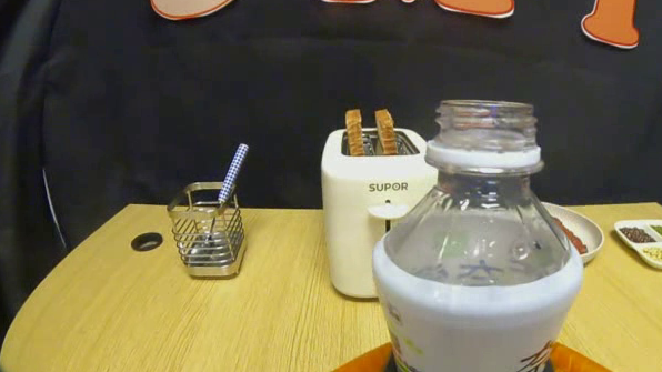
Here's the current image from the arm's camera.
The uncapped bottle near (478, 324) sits 0.07 meters from the camera.
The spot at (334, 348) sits 0.30 meters from the camera.
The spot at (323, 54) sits 0.59 meters from the camera.
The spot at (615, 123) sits 0.57 meters from the camera.
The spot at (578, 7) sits 0.50 meters from the camera.
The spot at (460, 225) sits 0.08 meters from the camera.
